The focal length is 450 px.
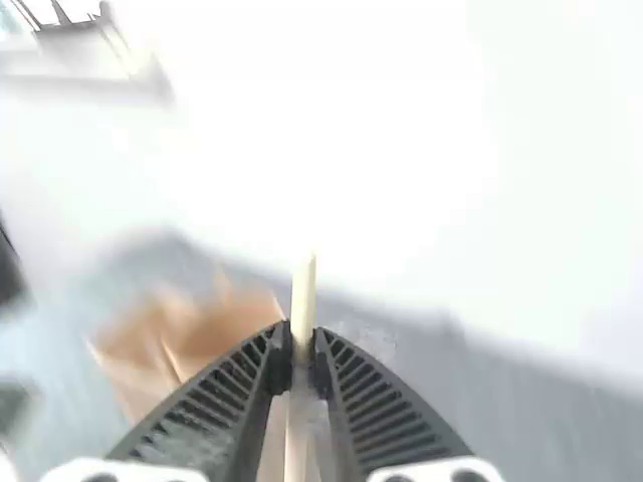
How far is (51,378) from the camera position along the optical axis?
1.680ft

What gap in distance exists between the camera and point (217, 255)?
0.709 meters

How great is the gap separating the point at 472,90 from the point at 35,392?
1.805 ft

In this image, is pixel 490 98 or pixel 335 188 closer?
pixel 490 98

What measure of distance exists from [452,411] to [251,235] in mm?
367

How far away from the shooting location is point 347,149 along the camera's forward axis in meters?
0.507

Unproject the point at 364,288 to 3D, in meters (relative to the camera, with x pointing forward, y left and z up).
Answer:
(0.599, -0.041, -0.063)

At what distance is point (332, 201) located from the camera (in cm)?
55.6

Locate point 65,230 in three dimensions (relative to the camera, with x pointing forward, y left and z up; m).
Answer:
(0.926, 0.544, 0.023)

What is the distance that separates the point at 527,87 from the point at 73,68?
2.009 feet

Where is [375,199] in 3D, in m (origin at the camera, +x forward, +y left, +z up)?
(0.524, -0.049, 0.049)

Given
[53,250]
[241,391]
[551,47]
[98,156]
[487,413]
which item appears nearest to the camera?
[241,391]

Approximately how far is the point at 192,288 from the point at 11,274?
876 mm

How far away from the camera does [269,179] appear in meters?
0.587

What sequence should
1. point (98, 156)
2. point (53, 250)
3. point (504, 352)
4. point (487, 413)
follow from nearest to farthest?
point (487, 413), point (504, 352), point (98, 156), point (53, 250)

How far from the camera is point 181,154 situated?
0.643m

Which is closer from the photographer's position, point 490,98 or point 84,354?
point 490,98

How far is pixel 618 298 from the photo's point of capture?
0.443 meters

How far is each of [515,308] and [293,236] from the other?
0.963 feet

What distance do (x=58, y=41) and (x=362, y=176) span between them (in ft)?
1.584

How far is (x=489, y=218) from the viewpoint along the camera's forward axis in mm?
466

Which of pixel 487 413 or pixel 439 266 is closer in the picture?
pixel 487 413

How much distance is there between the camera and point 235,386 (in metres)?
0.096
